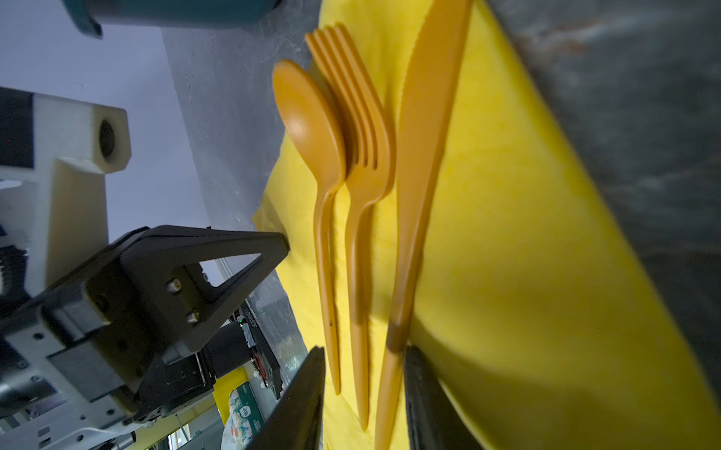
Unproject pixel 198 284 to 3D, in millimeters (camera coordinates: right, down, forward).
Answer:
(-105, 41, 161)

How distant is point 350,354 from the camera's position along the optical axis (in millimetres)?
136

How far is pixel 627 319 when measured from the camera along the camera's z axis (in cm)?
4.4

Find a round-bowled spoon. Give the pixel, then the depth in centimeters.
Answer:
(322, 233), 11.6 centimeters

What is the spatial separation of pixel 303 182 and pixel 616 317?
0.117 m

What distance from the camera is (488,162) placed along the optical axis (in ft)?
0.180

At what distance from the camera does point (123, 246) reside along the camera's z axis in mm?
140

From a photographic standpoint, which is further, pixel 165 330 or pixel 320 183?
pixel 165 330

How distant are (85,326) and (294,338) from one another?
0.146 metres

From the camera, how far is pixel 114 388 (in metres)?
0.113

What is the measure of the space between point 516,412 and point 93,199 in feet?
0.686

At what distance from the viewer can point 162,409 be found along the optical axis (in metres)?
0.308

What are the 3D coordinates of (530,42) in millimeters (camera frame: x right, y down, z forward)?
(30, -30, 46)

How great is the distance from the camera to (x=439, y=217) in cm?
6.8

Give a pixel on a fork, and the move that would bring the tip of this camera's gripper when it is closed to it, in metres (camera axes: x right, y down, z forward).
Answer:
(353, 241), offset (-0.003, -0.042, 0.003)

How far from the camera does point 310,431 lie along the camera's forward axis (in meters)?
0.073

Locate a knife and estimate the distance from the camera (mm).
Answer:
[413, 203], 72 mm

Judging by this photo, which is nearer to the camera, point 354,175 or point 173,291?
point 354,175

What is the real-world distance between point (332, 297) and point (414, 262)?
0.222 feet
